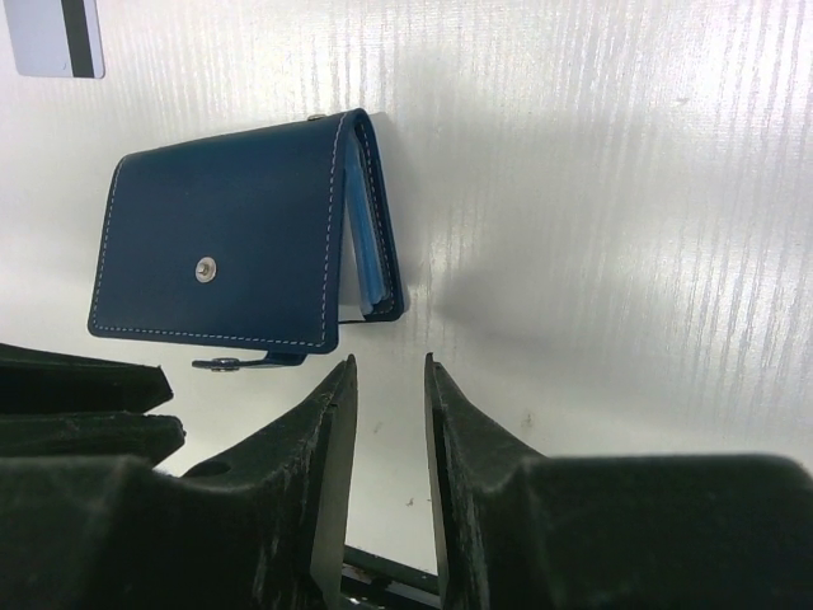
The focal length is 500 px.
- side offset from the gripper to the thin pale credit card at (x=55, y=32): 143 mm left
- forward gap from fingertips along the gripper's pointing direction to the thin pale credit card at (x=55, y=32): 143 mm
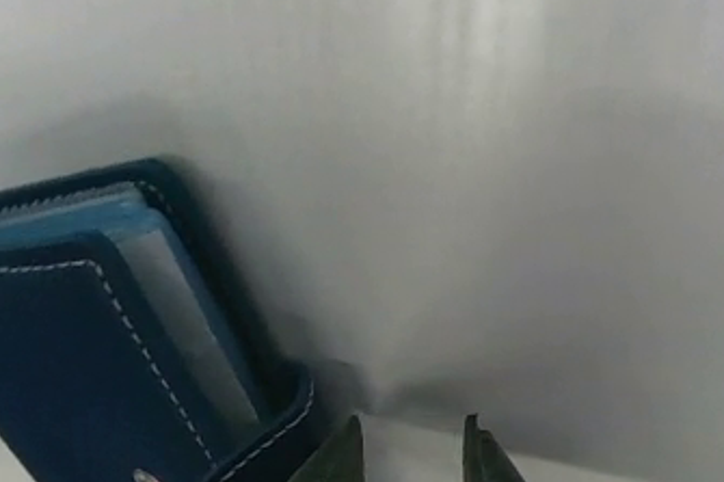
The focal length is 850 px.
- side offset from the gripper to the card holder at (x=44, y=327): 62 mm left
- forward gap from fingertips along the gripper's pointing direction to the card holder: 12 mm
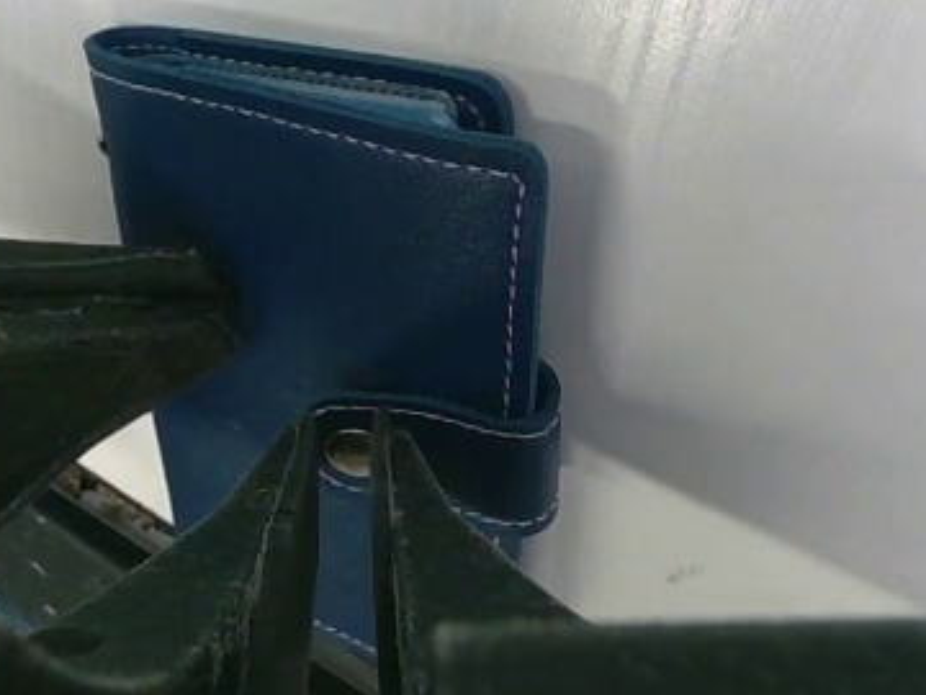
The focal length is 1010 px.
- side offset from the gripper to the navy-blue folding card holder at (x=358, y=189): 3 mm right
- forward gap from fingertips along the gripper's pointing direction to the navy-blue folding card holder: 19 mm
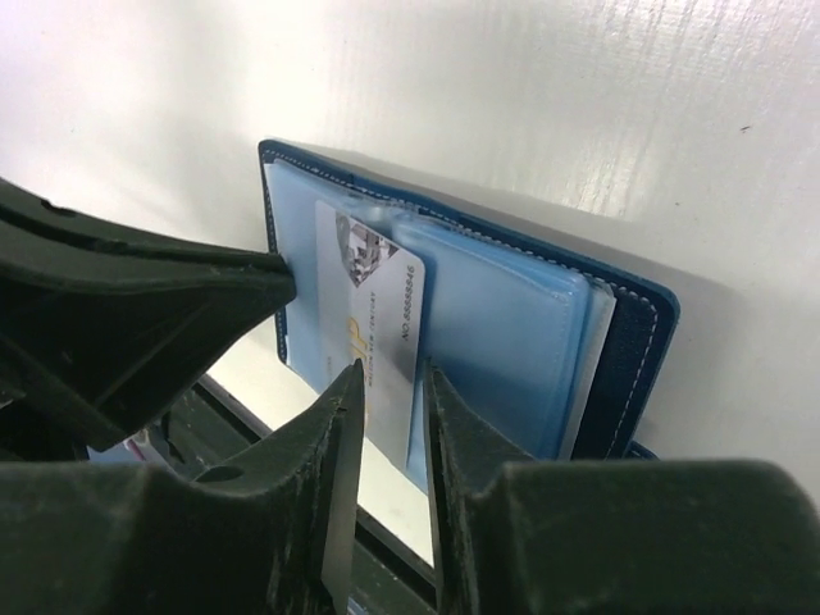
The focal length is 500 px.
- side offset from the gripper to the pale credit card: 6 mm left
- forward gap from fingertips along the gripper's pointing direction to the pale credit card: 26 mm
